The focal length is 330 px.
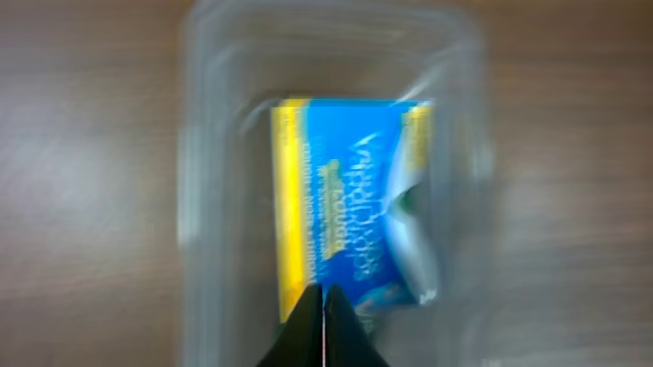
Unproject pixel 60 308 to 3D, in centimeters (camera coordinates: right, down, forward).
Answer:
(-17.1, 8.0, 21.1)

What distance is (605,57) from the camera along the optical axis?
0.935 feet

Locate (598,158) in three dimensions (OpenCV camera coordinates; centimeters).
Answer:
(23.0, -2.2, 27.8)

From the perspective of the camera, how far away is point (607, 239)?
27.4cm

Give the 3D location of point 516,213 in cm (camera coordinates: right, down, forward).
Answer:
(15.1, 2.4, 26.3)

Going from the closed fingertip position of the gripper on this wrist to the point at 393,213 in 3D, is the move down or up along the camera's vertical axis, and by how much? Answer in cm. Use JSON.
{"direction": "up", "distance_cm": 1.9}

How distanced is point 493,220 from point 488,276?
0.044 meters

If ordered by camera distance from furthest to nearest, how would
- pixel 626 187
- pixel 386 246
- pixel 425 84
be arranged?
pixel 626 187
pixel 425 84
pixel 386 246

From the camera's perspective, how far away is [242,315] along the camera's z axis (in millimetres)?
227

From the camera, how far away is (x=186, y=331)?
22.1 cm

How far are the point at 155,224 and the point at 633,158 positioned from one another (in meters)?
0.388

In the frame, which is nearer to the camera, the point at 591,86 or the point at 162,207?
the point at 162,207

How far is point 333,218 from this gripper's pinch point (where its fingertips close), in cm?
7.5

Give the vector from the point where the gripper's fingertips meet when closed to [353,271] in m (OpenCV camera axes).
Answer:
(0.014, 0.010, 0.071)

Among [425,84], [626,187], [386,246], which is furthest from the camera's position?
[626,187]

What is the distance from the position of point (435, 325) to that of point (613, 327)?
0.516 feet

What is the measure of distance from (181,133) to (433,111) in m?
0.187

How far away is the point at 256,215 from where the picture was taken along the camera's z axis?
0.233m

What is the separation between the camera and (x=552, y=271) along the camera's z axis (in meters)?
0.265

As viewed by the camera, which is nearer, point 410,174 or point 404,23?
point 410,174

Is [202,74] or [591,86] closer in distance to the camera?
[202,74]

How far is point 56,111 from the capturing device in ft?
0.714

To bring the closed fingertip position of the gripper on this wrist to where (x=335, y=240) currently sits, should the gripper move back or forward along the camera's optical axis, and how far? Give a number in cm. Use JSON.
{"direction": "forward", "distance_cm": 7.2}

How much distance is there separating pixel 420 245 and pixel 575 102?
21.8 centimetres

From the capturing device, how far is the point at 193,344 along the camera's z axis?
0.221 m

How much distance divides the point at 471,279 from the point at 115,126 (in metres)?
0.280

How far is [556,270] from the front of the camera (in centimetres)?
26.5
